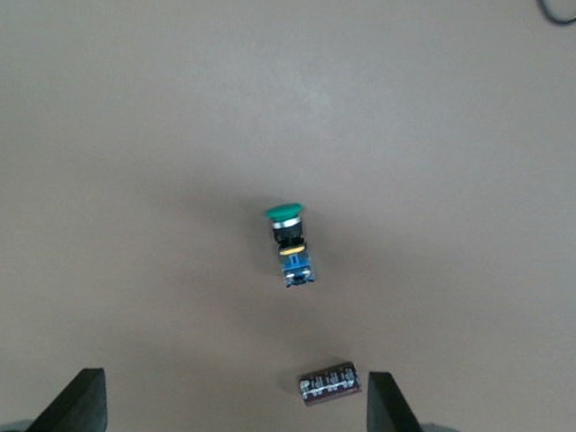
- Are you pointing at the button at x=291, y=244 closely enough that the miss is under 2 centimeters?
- no
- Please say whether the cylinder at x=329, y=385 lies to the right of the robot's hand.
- yes
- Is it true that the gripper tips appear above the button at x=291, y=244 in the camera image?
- no
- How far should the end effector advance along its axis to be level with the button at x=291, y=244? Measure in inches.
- 11 inches
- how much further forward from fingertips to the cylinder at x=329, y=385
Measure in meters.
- 0.29 meters
